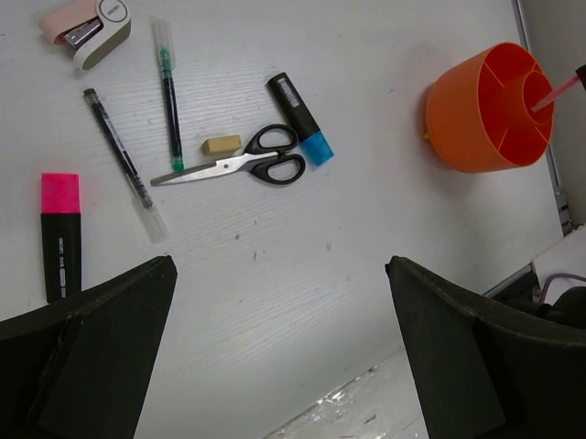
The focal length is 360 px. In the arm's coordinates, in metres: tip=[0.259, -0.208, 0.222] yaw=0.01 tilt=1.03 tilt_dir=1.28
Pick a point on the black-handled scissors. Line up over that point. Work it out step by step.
Black-handled scissors: at (259, 157)
Spot straight below the gripper: (190, 256)
Gap right in the picture ≈ 0.067 m
Gap up in the picture ≈ 0.101 m
Picture right, in the arm's axes = (cos(yaw), sin(yaw)) = (cos(0.01), sin(0.01)) = (1.000, 0.010)
Picture up, in the arm's axes = (-sin(yaw), cos(yaw)) = (-0.010, 1.000)
Move = gap right · picture right + gap up · picture up = 0.067 · (1.000, 0.010) + 0.101 · (-0.010, 1.000) = (0.066, 0.102) m
Target = tip + move = (0.259, -0.208) + (0.066, 0.102) = (0.325, -0.106) m
Distance to move = √(0.066² + 0.102²) = 0.121 m
Already lined up (within 0.02 m)? 0.121 ≥ 0.02, so no
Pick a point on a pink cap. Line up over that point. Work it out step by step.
Pink cap: at (59, 187)
Spot straight below the gripper: (190, 256)
Gap right in the picture ≈ -0.105 m
Gap up in the picture ≈ 0.057 m
Picture right, in the arm's axes = (cos(yaw), sin(yaw)) = (cos(0.01), sin(0.01)) = (1.000, 0.010)
Picture up, in the arm's axes = (-sin(yaw), cos(yaw)) = (-0.010, 1.000)
Move = gap right · picture right + gap up · picture up = -0.105 · (1.000, 0.010) + 0.057 · (-0.010, 1.000) = (-0.106, 0.056) m
Target = tip + move = (0.259, -0.208) + (-0.106, 0.056) = (0.153, -0.152) m
Distance to move = √((-0.106)² + 0.056²) = 0.120 m
Already lined up (within 0.02 m)? 0.120 ≥ 0.02, so no
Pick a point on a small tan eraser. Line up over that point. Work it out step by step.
Small tan eraser: at (221, 145)
Spot straight below the gripper: (190, 256)
Gap right in the picture ≈ 0.023 m
Gap up in the picture ≈ 0.104 m
Picture right, in the arm's axes = (cos(yaw), sin(yaw)) = (cos(0.01), sin(0.01)) = (1.000, 0.010)
Picture up, in the arm's axes = (-sin(yaw), cos(yaw)) = (-0.010, 1.000)
Move = gap right · picture right + gap up · picture up = 0.023 · (1.000, 0.010) + 0.104 · (-0.010, 1.000) = (0.022, 0.104) m
Target = tip + move = (0.259, -0.208) + (0.022, 0.104) = (0.281, -0.104) m
Distance to move = √(0.022² + 0.104²) = 0.106 m
Already lined up (within 0.02 m)? 0.106 ≥ 0.02, so no
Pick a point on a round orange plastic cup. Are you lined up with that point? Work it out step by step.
Round orange plastic cup: at (485, 128)
Spot straight below the gripper: (190, 256)
Gap right in the picture ≈ 0.335 m
Gap up in the picture ≈ 0.151 m
Picture right, in the arm's axes = (cos(yaw), sin(yaw)) = (cos(0.01), sin(0.01)) = (1.000, 0.010)
Picture up, in the arm's axes = (-sin(yaw), cos(yaw)) = (-0.010, 1.000)
Move = gap right · picture right + gap up · picture up = 0.335 · (1.000, 0.010) + 0.151 · (-0.010, 1.000) = (0.333, 0.154) m
Target = tip + move = (0.259, -0.208) + (0.333, 0.154) = (0.592, -0.054) m
Distance to move = √(0.333² + 0.154²) = 0.367 m
Lined up (within 0.02 m)? 0.367 ≥ 0.02, so no
